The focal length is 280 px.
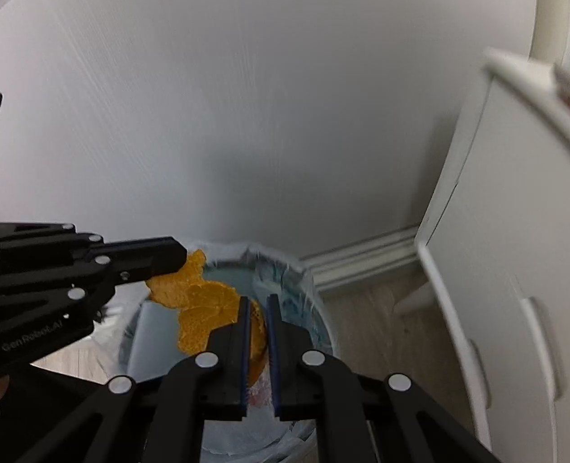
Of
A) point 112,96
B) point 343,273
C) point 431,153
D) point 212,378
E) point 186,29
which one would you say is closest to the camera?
point 212,378

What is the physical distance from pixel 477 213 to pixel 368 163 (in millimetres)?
185

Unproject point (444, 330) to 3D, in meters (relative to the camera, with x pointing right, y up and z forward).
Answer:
(0.360, -0.212, 0.510)

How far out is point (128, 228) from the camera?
13.56 inches

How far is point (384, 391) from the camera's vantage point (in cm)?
6.4

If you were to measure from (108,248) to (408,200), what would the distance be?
47.2 centimetres

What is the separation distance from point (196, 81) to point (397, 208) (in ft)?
1.30

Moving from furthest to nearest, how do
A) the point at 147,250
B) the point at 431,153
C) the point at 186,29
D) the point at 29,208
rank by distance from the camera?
1. the point at 431,153
2. the point at 29,208
3. the point at 186,29
4. the point at 147,250

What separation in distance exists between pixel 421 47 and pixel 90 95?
0.34m

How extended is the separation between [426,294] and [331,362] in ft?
1.27

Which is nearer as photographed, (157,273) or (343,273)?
(157,273)

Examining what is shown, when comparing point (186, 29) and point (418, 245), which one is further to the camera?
point (418, 245)

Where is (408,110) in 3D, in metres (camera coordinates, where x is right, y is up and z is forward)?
(0.158, 0.152, 0.300)

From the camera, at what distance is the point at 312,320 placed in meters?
0.27

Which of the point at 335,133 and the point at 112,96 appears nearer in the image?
the point at 112,96

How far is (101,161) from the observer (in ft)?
0.81

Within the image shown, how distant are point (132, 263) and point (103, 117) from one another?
7.33 inches

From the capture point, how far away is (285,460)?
18.6 centimetres

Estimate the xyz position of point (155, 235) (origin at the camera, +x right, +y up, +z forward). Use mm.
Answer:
(-188, -4, 371)

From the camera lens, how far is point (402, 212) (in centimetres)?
49.3

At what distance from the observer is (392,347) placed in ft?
1.69

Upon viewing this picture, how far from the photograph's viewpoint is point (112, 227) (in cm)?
33.2

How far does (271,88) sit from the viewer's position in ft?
0.80
